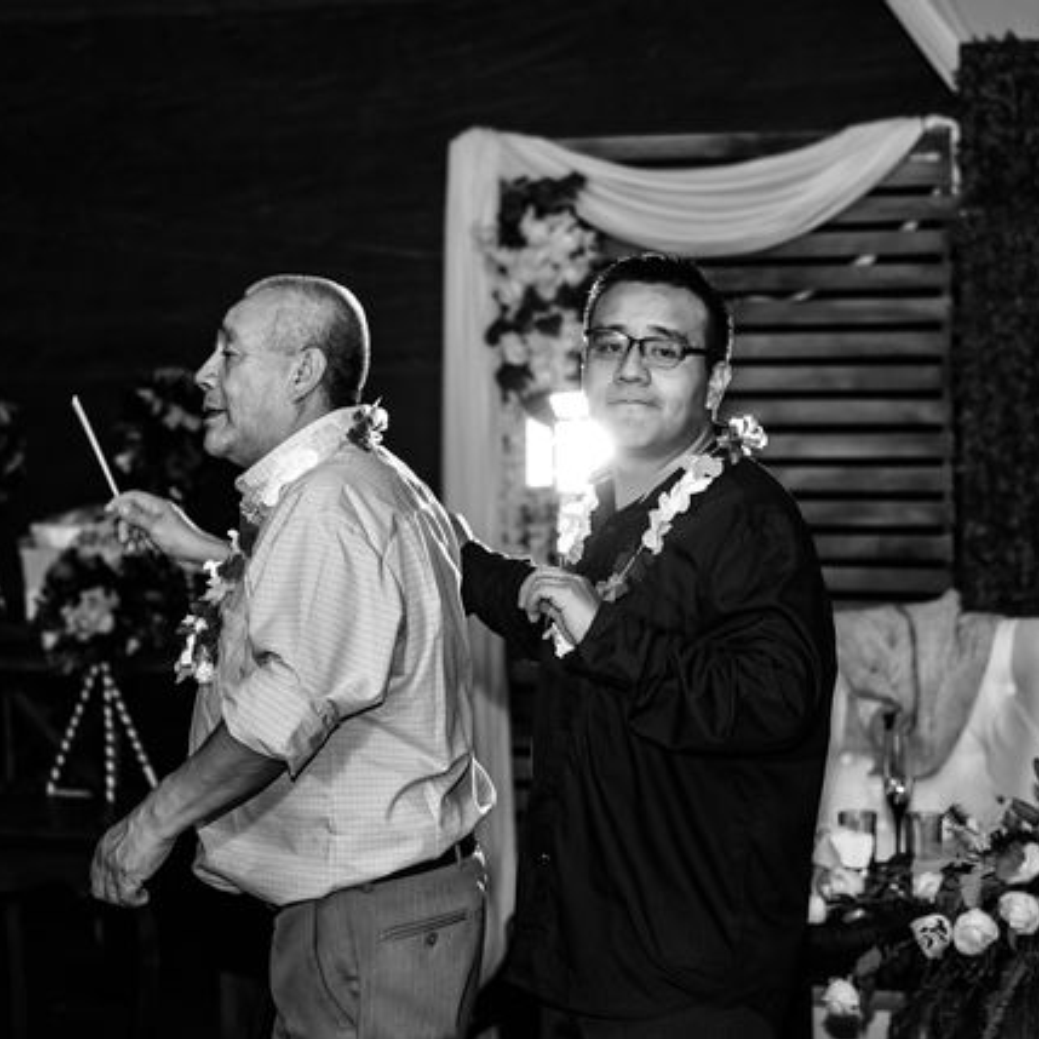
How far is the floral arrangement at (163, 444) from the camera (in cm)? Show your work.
Edge pixels: (180, 367), (180, 504)
Physical size ≈ 36.1 cm
Apparent size = 504 - 367 = 137 px
Focal length ≈ 2070 px
Depth = focal length · physical size / apparent size = 2070 · 36.1 / 137 = 545.5 cm
